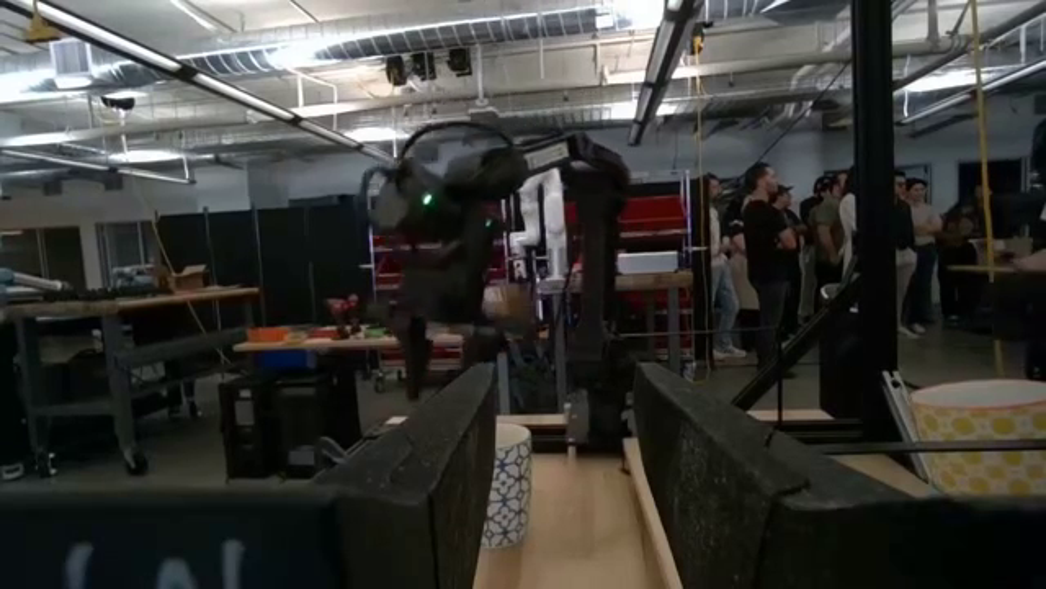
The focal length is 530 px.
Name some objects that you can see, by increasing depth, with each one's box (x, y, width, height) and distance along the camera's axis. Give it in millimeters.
- black storage case: [273, 371, 70, 108], 2703 mm
- black storage case: [219, 373, 62, 106], 2739 mm
- wooden workbench: [3, 286, 257, 33], 2908 mm

